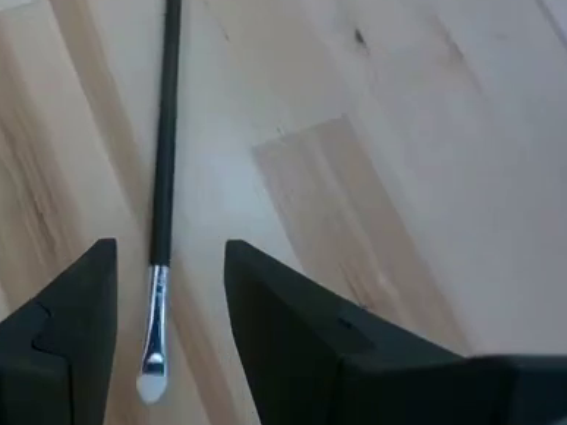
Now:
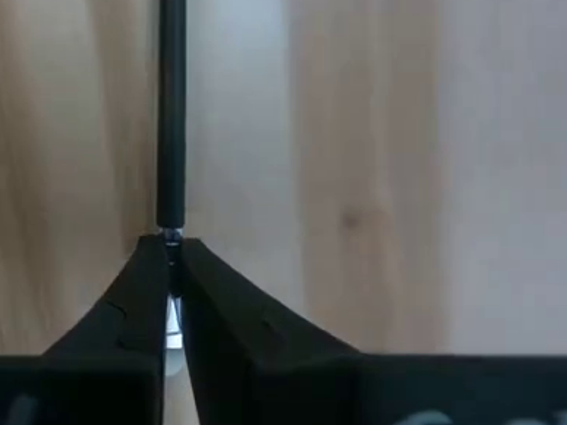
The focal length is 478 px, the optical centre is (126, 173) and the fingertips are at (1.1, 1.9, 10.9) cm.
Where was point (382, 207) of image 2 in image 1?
[388, 289]
